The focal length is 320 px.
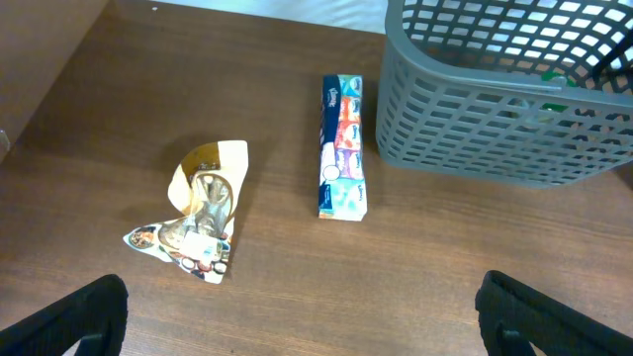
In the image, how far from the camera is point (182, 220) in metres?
0.462

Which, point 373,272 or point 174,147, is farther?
point 174,147

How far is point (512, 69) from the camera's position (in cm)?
65.8

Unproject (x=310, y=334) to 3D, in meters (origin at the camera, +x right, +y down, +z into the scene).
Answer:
(-0.011, 0.222, 0.455)

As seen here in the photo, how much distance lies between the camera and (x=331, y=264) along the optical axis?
1.638 feet

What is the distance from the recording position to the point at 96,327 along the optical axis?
8.4cm

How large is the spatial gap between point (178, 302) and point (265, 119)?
342 millimetres

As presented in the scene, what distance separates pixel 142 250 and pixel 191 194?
0.101 m

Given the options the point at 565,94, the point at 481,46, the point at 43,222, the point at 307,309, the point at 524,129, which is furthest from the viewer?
the point at 481,46

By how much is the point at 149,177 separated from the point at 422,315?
1.614ft

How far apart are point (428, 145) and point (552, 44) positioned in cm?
37.2

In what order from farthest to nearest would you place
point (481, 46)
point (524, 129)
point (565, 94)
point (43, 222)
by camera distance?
point (481, 46) → point (43, 222) → point (524, 129) → point (565, 94)

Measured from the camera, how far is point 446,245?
1.713 ft

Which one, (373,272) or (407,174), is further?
(407,174)

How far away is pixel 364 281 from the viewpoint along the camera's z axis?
1.610ft

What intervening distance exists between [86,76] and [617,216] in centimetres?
102.6

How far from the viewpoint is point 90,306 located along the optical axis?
8.1 centimetres

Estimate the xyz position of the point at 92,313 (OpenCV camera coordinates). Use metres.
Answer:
(-0.058, 0.035, 0.082)

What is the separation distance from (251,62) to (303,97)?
140 mm

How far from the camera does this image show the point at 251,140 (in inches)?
23.08

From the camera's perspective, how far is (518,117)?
37.4 centimetres

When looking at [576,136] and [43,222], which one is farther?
[43,222]

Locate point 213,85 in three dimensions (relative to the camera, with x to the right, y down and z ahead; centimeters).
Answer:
(-20.8, -18.5, 63.7)
